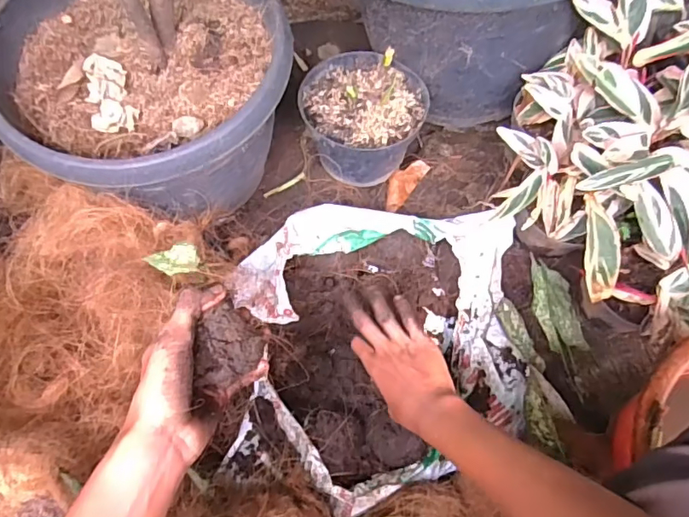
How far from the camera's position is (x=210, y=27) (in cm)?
62.8

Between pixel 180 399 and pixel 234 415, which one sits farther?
pixel 234 415

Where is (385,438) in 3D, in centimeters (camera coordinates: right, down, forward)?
(4.9, 21.2, 60.2)

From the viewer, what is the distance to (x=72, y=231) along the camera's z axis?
1.816 ft

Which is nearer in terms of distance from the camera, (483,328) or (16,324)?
(16,324)

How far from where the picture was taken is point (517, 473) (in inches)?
14.66

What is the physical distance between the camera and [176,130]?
0.578 meters

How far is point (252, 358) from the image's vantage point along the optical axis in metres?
0.407

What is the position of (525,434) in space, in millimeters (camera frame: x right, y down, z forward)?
(212, 206, 593)

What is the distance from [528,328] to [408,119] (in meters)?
0.329

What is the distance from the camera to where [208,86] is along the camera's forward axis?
23.80 inches

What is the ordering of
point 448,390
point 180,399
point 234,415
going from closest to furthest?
point 180,399, point 448,390, point 234,415

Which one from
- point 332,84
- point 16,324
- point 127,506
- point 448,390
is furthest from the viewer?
point 332,84

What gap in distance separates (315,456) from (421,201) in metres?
0.388

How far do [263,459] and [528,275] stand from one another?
423 mm

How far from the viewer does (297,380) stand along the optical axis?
656 millimetres

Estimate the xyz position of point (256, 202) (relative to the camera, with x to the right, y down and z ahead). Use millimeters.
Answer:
(-131, -83, 761)

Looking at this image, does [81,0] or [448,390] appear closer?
[448,390]

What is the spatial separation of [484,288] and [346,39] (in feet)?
1.787

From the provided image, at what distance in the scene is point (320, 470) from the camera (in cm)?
56.4

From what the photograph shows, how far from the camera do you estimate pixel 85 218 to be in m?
0.556

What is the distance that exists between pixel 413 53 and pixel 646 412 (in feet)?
1.640

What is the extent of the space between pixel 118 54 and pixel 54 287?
0.293 meters
